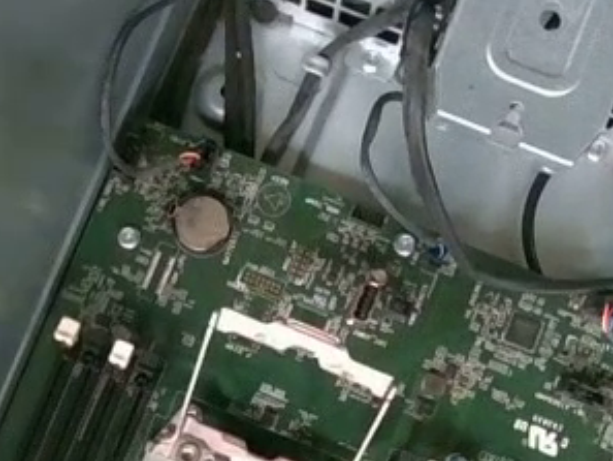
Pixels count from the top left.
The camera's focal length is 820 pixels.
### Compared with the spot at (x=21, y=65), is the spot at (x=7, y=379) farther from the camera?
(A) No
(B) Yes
(B) Yes

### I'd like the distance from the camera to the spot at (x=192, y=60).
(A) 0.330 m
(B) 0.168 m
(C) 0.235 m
(A) 0.330 m

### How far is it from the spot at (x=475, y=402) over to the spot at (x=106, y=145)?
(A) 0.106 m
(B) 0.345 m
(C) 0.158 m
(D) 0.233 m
(C) 0.158 m

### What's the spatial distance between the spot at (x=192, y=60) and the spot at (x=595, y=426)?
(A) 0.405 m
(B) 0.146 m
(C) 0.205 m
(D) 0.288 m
(C) 0.205 m

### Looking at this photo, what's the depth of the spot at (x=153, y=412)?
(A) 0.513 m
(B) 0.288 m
(B) 0.288 m

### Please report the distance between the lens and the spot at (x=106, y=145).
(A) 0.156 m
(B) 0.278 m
(B) 0.278 m

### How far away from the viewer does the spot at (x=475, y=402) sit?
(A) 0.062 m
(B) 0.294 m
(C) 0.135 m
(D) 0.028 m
(B) 0.294 m

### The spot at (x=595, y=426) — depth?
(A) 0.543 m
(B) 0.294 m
(B) 0.294 m

